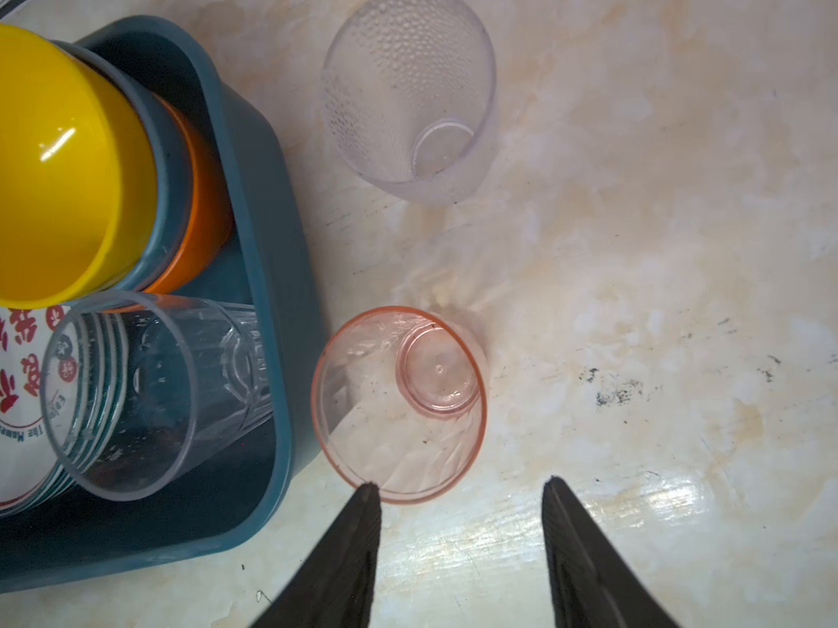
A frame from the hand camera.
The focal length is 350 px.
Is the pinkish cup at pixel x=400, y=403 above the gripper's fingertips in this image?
yes

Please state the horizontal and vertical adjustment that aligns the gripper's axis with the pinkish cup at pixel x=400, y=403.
left: 3.5 cm, down: 6.7 cm

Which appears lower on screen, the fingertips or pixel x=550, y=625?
pixel x=550, y=625

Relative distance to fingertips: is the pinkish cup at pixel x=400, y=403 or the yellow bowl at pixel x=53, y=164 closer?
pinkish cup

